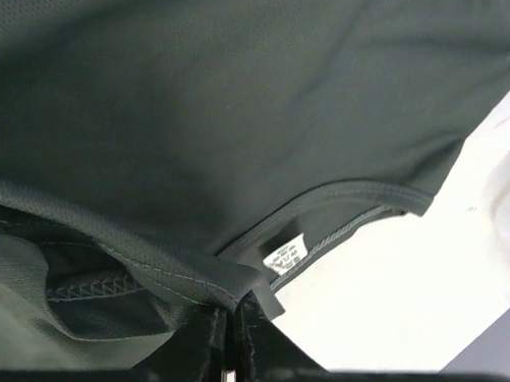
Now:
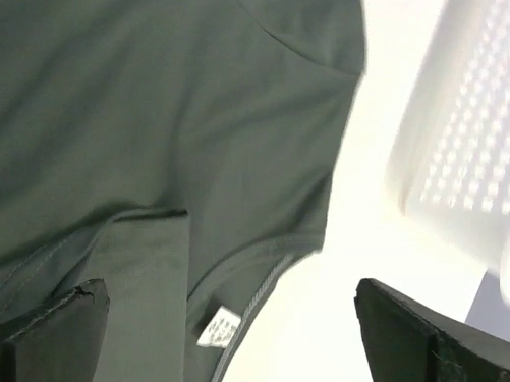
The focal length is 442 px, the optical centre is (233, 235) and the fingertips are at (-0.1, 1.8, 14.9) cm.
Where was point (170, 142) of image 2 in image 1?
[346, 30]
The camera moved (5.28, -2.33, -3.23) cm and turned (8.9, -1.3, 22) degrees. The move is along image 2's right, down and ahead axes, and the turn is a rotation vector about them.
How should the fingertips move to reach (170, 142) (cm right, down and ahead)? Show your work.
In image 1: (346, 30)
Lens distortion: small
Without the rotation = (346, 30) rotated by (-8.9, 1.3, -22) degrees = (281, 79)
Shift in x = 281 − 170 = 111 px
Pixels from centre = 281 − 233 = 48 px
Depth = (focal length × move right − pixels from centre × move ahead) ÷ shift = (442 × 5.28 − 48 × (-3.23)) ÷ 111 = (2333.76 − (-155.04)) ÷ 111 = 2488.8 ÷ 111 = 22.4 cm
Right of the camera = (x − centre x) × depth ÷ focal length = (170 − 233) × 22.4 ÷ 442 = -3.2 cm
Down from the camera = (y − centre y) × depth ÷ focal length = (142 − 235) × 22.4 ÷ 442 = -4.7 cm
From the fingertips = (right, down, depth) − fingertips = (-3.2, -4.7, 22.4) − (-0.1, 1.8, 14.9) = (-3.1, -6.5, 7.5) cm
Between the fingers? no
